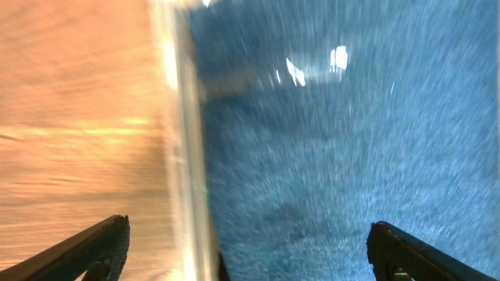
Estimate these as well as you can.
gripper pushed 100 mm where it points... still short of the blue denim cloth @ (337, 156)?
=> yes
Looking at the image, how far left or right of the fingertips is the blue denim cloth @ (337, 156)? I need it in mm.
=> Looks like 95 mm to the right.
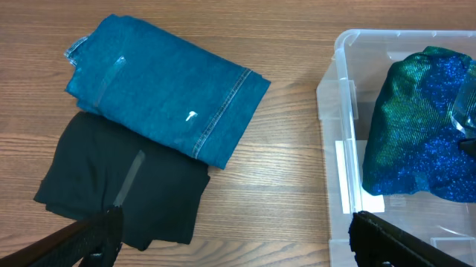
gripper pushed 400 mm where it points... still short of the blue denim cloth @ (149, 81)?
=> no
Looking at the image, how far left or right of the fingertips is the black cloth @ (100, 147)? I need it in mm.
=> Looks like 217 mm to the left.
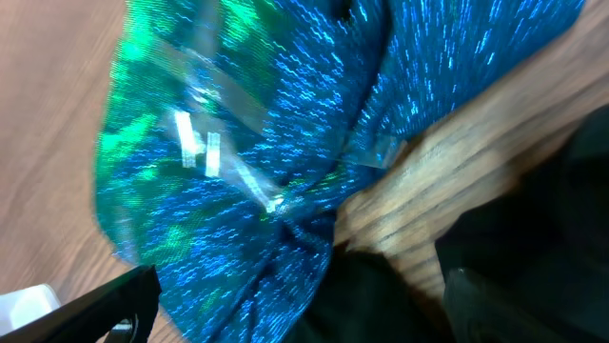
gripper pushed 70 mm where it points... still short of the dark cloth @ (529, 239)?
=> no
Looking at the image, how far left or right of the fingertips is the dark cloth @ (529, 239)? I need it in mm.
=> Looks like 95 mm to the right.
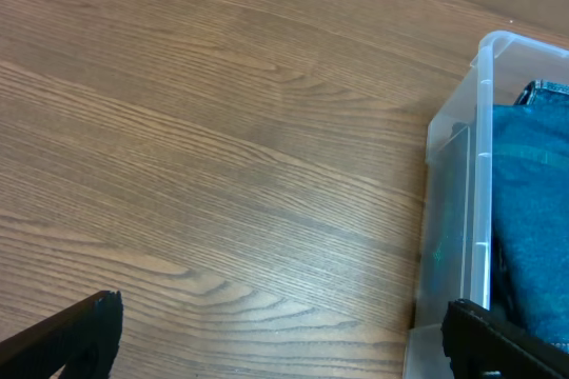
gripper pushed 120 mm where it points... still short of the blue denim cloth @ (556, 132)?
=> yes
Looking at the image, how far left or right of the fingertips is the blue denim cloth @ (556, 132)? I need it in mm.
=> Looks like 263 mm to the right.
